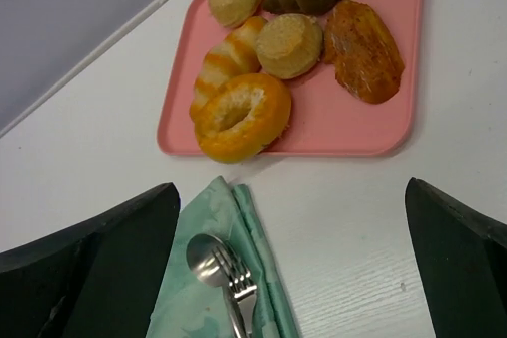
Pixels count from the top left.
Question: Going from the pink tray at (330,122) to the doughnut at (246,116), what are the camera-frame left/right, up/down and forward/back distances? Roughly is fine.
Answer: 8 cm left, 1 cm up and 2 cm forward.

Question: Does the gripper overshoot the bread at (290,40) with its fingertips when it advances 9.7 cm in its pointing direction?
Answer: Nope.

